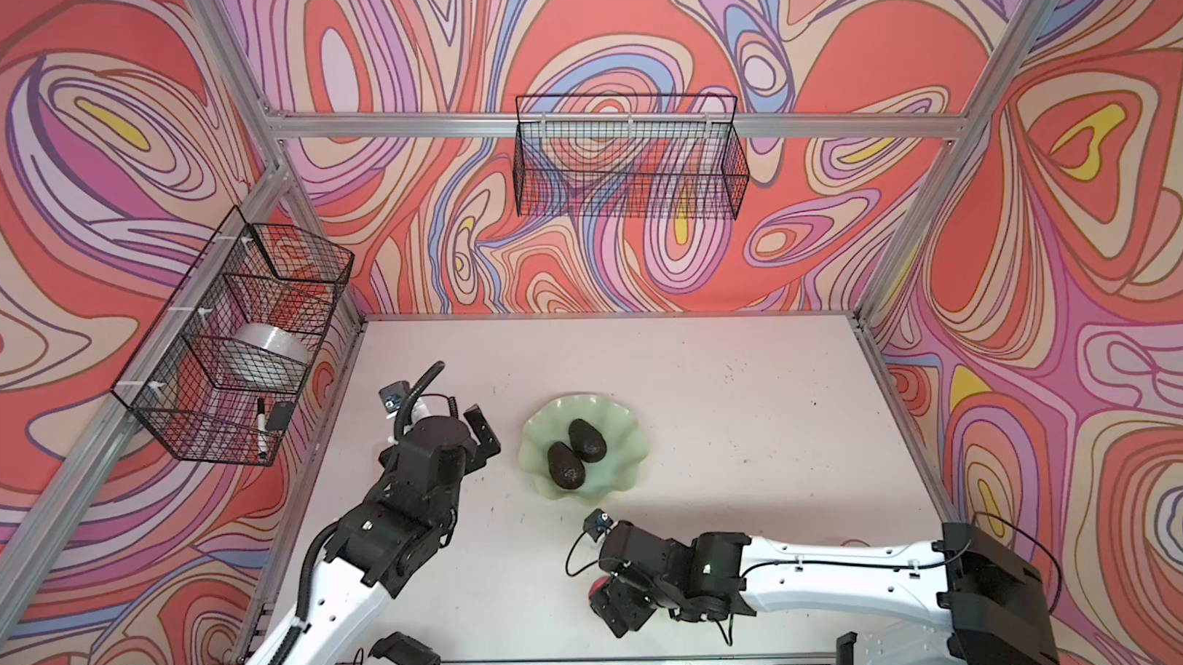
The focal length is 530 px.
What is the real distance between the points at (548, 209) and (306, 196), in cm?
46.0
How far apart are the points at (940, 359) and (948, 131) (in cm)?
40.9
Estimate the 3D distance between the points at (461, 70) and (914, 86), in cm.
76.3
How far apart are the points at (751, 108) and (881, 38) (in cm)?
21.0
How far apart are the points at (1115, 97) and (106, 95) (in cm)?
124.1
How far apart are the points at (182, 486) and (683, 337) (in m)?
0.943
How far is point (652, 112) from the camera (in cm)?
93.3
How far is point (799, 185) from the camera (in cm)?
104.7
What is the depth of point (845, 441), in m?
1.032
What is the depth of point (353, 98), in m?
0.892
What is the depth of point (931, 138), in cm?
95.2
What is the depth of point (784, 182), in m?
1.037
